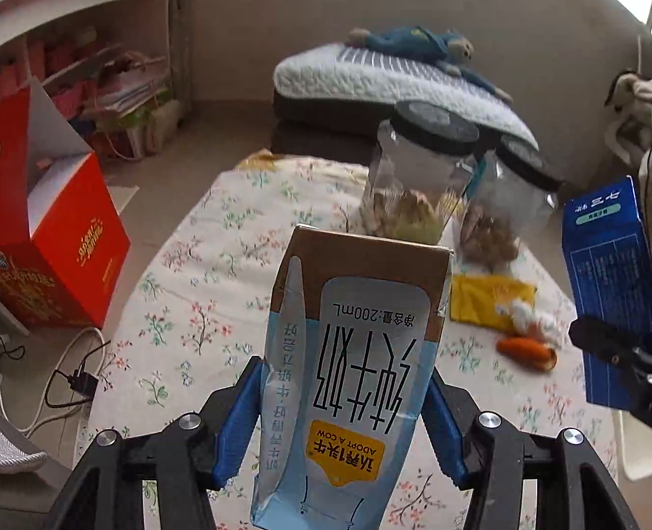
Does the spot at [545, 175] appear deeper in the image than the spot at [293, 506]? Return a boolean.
True

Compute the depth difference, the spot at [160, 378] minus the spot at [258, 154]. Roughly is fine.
-24 cm.

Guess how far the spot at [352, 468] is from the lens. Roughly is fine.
8 cm.

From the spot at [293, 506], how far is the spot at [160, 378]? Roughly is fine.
21 cm.

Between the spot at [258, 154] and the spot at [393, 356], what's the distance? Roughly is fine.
46 cm.

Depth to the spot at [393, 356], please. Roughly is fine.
8 cm.

